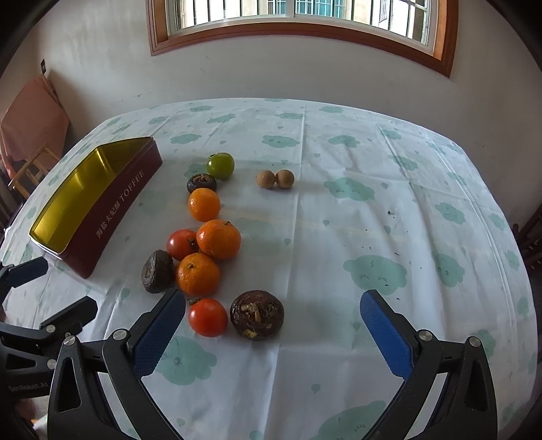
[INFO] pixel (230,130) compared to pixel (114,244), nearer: pixel (114,244)
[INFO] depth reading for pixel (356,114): 431 mm
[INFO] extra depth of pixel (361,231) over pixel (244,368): 80 mm
